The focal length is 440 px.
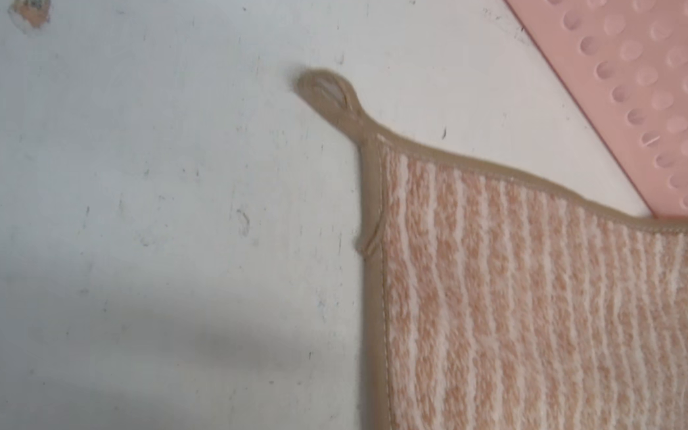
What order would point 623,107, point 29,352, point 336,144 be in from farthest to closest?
point 623,107 → point 336,144 → point 29,352

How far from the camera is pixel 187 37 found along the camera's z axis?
16.5 cm

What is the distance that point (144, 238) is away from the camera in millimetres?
137

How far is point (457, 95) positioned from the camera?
8.73 inches

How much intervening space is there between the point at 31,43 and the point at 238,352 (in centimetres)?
10.4

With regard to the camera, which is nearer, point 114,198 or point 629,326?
point 114,198

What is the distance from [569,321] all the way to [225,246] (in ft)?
0.55

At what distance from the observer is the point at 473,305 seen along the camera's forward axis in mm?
185

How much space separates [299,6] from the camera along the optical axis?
19.3 cm

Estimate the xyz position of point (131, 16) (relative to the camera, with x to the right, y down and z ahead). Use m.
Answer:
(-0.069, -0.059, 0.158)

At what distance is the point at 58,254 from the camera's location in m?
0.12

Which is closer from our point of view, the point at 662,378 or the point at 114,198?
the point at 114,198

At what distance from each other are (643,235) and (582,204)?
5.3 centimetres

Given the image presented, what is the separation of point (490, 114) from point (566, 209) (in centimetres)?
6.3

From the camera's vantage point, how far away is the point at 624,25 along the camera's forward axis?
233mm

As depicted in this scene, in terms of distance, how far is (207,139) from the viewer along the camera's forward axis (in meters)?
0.16

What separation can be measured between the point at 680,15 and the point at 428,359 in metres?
0.20

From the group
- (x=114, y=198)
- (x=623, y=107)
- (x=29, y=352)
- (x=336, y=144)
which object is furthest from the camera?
(x=623, y=107)

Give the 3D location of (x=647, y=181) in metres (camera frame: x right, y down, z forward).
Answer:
(0.185, -0.018, 0.267)

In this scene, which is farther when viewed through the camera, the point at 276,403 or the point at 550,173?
the point at 550,173

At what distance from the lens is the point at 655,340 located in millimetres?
234

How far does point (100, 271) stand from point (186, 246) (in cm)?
2.5

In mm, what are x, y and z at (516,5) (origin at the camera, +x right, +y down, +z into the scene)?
(95, -104, 256)
